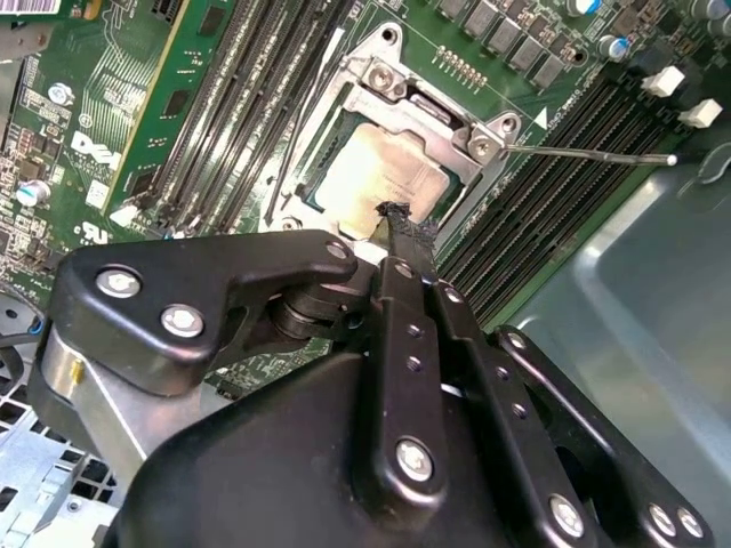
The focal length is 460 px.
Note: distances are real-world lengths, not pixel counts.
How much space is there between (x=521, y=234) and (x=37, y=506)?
256 millimetres

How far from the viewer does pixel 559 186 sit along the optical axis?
185 mm

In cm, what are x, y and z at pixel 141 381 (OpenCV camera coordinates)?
(-3.4, 1.7, 6.8)

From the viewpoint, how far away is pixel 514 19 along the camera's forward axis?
15.5 cm

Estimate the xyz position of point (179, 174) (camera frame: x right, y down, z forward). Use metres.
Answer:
(-0.073, -0.039, 0.180)

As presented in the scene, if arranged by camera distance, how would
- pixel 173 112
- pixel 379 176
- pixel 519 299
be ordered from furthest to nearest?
pixel 519 299, pixel 379 176, pixel 173 112

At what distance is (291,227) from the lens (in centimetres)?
19.0

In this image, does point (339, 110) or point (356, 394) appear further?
point (339, 110)

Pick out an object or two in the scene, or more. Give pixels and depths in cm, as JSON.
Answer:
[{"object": "motherboard", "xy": [103, 97], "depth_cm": 16.9}]

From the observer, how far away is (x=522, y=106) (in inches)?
6.72

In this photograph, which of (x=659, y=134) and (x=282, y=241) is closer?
(x=282, y=241)

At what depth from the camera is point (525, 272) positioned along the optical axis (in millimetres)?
206

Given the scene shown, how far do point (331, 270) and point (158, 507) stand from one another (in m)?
0.07

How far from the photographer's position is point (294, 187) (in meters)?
0.18

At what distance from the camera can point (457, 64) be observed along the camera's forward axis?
163 millimetres

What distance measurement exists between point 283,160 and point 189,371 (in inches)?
4.93

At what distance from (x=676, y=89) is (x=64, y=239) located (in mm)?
249

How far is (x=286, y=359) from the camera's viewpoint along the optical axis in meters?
0.23
